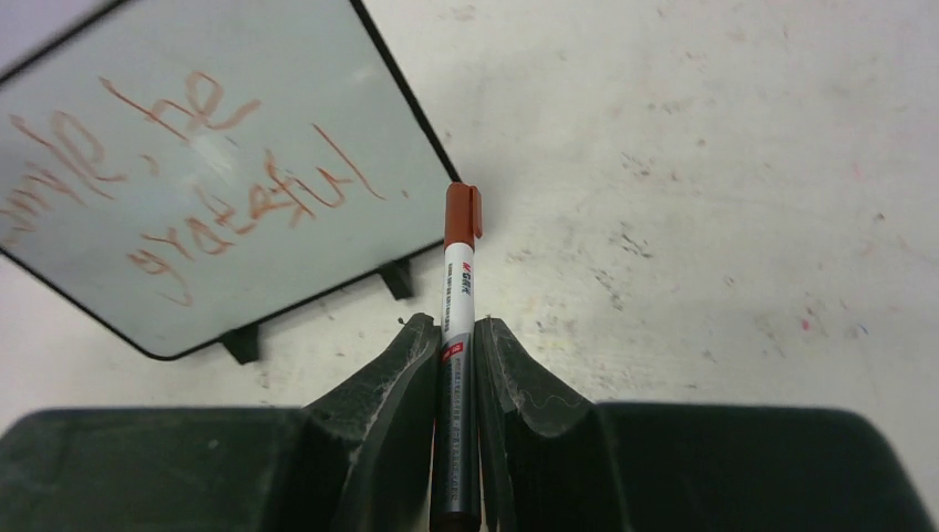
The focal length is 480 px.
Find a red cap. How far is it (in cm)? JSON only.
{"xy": [464, 202], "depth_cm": 18.5}
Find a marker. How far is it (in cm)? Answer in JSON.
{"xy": [454, 488], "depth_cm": 9.6}
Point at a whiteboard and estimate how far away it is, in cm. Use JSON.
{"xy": [226, 171], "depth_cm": 29.4}
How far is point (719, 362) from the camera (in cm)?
27.2
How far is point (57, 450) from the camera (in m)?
0.030
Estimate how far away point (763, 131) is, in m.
0.308
